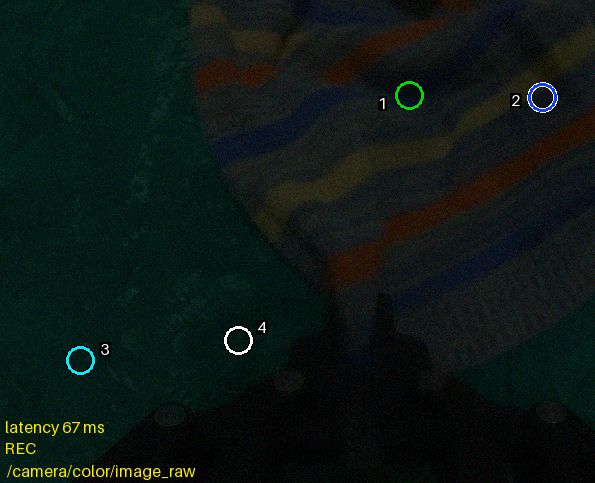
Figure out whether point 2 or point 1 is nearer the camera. Should be point 2.
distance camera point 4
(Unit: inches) That's 4.5 inches.
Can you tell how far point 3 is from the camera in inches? About 4.4 inches.
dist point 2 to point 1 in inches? It comes to 2.0 inches.
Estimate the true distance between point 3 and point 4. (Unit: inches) ~2.3 inches
